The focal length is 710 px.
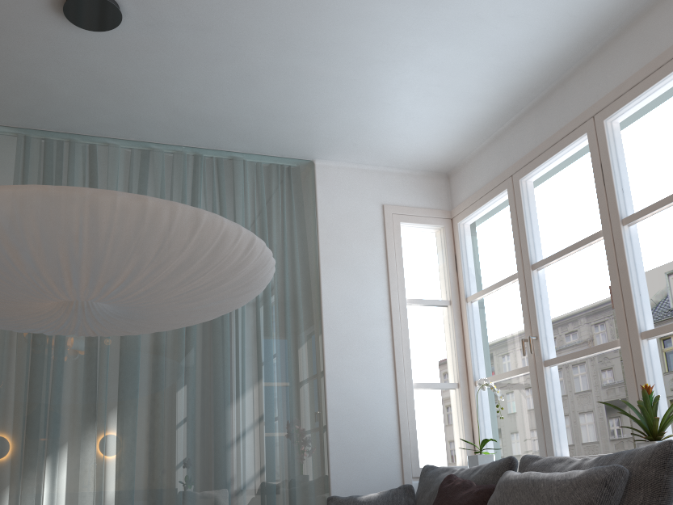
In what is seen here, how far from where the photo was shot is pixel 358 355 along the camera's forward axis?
13.9ft

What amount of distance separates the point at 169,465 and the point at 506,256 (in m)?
27.9

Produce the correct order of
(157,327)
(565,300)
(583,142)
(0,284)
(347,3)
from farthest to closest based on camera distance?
(583,142)
(565,300)
(347,3)
(157,327)
(0,284)

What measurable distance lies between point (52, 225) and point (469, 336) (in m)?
3.00

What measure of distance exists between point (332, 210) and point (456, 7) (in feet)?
5.24

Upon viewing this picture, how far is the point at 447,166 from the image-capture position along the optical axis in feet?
15.6

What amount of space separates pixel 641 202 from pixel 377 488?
25726 millimetres

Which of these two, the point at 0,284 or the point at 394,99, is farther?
the point at 394,99

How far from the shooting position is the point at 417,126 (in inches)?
166

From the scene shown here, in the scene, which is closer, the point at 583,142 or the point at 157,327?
the point at 157,327

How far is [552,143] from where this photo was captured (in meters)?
3.84

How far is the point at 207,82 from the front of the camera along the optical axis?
365 centimetres

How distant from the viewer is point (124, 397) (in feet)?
12.1

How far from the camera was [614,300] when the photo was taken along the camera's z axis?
3316mm

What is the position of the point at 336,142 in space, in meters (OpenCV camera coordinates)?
(0.00, -0.66, 4.34)

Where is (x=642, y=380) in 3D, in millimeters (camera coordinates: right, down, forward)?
(1327, 555, 3112)

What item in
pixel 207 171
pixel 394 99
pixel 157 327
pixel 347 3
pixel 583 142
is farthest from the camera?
pixel 583 142

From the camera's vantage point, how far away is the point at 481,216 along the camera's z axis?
39733 mm

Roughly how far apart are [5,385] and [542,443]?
2.77 metres

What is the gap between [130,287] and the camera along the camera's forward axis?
2.35 m

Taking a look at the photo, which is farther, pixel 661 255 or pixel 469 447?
pixel 661 255

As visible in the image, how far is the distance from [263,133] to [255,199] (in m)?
0.40

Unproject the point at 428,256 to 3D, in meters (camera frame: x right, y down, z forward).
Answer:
(4.22, 0.20, 32.98)
